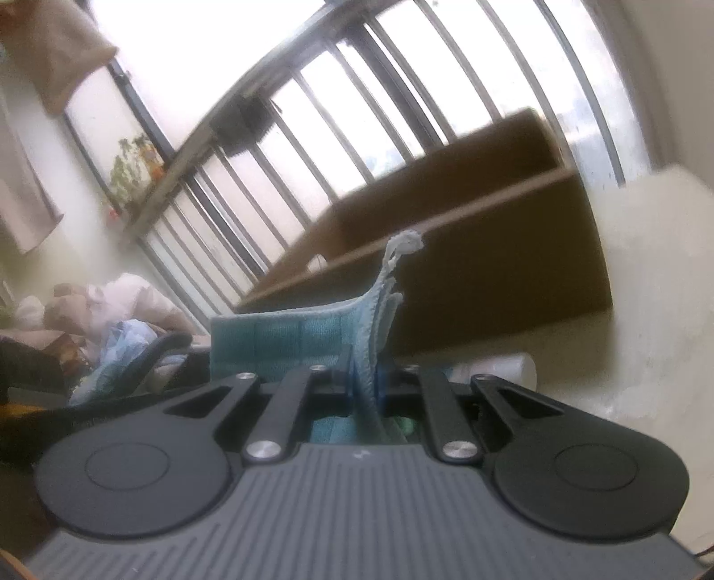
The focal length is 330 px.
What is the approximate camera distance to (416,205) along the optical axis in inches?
21.74

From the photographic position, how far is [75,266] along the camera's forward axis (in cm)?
88.5

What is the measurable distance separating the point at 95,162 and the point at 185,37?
0.96 meters

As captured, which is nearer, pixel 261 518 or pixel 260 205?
pixel 261 518

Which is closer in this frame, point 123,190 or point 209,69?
point 209,69

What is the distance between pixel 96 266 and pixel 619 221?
6.369 feet

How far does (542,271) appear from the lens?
22.1 centimetres

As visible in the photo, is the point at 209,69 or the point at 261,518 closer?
the point at 261,518

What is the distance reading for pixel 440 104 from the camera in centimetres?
74.7

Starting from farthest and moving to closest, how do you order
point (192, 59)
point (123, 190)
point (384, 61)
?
point (123, 190) > point (192, 59) > point (384, 61)

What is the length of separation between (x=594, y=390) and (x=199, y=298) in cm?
167.7

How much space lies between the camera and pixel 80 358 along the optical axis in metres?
0.45

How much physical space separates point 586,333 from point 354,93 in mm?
844

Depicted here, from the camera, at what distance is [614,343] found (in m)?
0.18

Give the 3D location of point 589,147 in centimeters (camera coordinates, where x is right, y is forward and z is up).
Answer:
(59.4, 63.9, 32.1)

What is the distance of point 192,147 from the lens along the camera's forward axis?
3.333 ft

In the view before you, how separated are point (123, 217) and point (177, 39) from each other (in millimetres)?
937

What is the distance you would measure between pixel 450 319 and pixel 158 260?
5.546ft

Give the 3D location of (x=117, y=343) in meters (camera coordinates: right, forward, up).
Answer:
(-0.438, 0.472, -0.129)

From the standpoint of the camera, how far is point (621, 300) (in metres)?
0.21

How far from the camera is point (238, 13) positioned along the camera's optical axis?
813 mm

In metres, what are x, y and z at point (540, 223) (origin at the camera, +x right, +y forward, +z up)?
(0.127, 0.201, 0.034)

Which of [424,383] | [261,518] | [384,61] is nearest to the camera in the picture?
[261,518]
